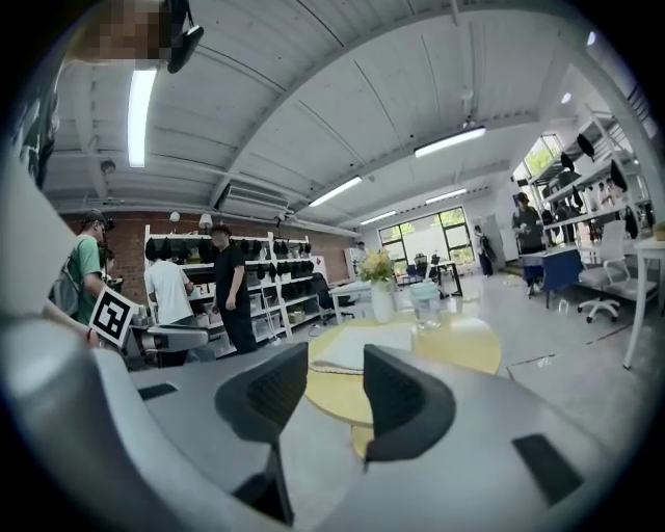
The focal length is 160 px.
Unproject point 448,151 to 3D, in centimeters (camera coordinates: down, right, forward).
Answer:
(-233.2, 227.5, 229.9)

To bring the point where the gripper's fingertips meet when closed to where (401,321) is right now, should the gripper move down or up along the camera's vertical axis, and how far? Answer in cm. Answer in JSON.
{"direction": "down", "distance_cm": 16.8}

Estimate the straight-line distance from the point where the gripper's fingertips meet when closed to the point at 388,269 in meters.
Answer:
0.519

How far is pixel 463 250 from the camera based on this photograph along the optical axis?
14.008ft

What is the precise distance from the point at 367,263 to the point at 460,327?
39.2 centimetres

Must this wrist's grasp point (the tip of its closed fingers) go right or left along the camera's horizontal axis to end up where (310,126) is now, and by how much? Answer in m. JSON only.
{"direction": "left", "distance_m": 0.328}

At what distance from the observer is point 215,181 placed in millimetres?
2159

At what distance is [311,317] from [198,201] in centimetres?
345.9

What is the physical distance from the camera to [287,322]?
9.148ft

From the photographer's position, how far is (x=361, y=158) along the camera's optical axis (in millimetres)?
2509

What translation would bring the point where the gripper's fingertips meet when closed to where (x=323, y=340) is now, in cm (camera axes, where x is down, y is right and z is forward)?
(22.7, -3.7, 45.6)

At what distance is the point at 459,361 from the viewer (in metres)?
0.261

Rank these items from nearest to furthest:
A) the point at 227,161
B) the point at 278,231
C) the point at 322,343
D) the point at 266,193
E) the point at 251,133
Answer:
the point at 322,343 → the point at 251,133 → the point at 227,161 → the point at 266,193 → the point at 278,231

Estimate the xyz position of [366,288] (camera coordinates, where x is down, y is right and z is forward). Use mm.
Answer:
(220, 320, 1580)

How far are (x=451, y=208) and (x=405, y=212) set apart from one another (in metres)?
1.552

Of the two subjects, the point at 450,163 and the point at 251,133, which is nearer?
the point at 251,133

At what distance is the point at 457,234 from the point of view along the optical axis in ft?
14.088

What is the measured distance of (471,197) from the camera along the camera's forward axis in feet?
12.843

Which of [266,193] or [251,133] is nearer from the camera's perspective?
[251,133]

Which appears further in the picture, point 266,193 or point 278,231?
point 278,231

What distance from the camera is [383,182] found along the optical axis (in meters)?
3.433

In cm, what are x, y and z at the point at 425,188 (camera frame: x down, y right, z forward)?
(-217.8, 250.4, 372.0)

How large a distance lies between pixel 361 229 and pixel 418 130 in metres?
3.719

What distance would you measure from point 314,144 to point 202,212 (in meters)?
2.361

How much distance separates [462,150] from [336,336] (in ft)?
13.379

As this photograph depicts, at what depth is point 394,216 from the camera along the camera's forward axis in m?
5.064

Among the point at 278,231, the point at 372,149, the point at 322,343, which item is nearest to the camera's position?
the point at 322,343
